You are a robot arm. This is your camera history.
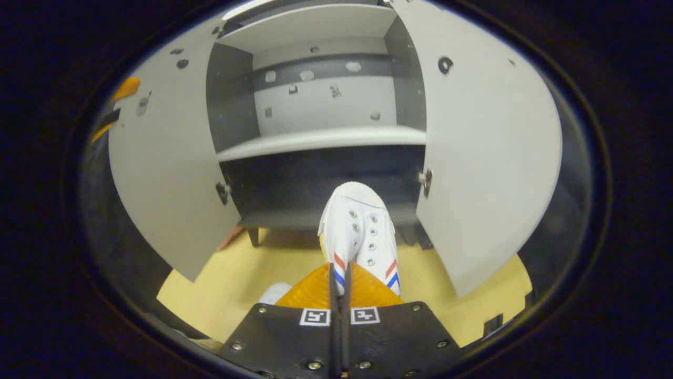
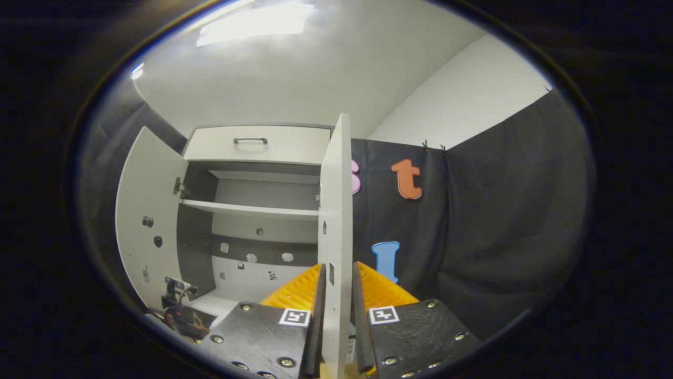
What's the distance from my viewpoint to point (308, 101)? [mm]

1838 mm

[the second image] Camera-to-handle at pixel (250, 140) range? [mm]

458 mm

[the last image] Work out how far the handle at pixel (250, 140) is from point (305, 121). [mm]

2085 mm

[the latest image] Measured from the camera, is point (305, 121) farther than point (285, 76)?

yep

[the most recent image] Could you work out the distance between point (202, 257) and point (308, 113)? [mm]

2245 mm

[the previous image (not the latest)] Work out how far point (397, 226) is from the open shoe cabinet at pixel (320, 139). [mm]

258 mm

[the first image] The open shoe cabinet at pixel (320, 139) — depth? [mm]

281 mm

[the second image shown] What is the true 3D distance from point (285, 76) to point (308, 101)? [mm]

530 mm

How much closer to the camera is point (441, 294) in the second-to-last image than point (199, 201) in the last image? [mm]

146 mm

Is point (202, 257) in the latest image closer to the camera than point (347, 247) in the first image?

nope

